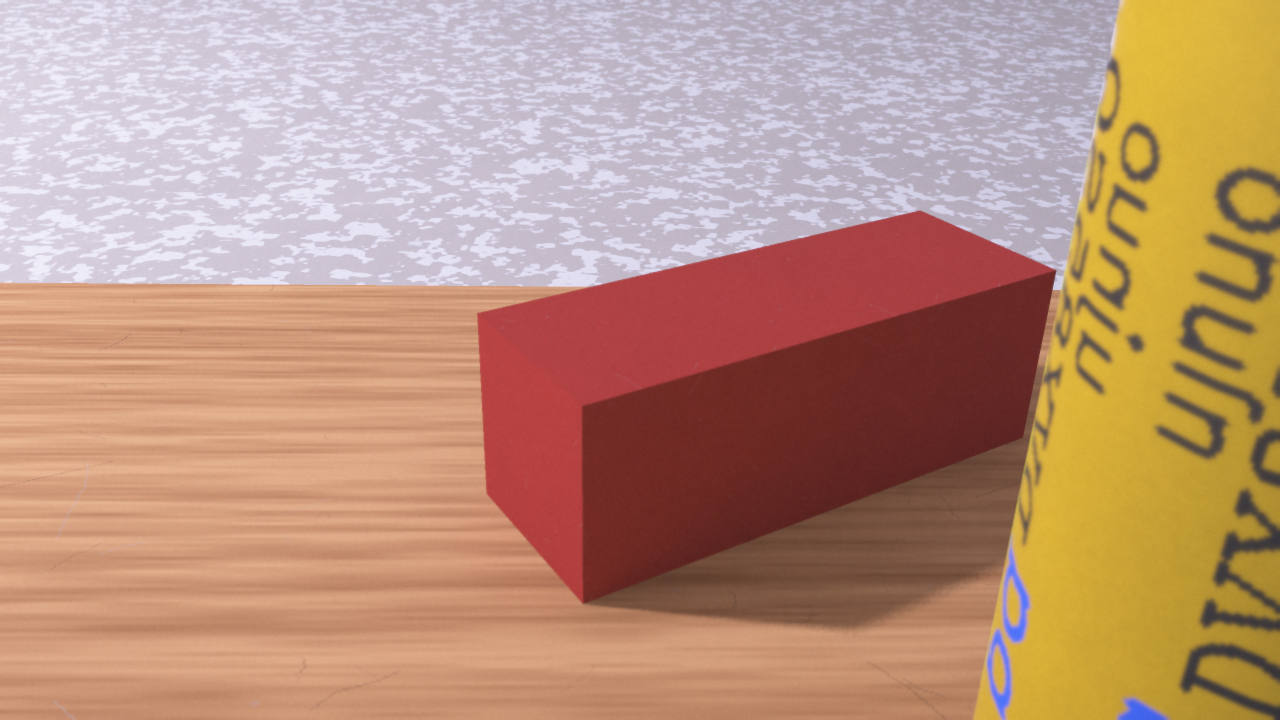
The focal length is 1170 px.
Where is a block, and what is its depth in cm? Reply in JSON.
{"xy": [751, 391], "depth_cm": 18.8}
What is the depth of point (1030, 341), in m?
0.223
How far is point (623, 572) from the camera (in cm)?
19.0
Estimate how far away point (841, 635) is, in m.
0.182
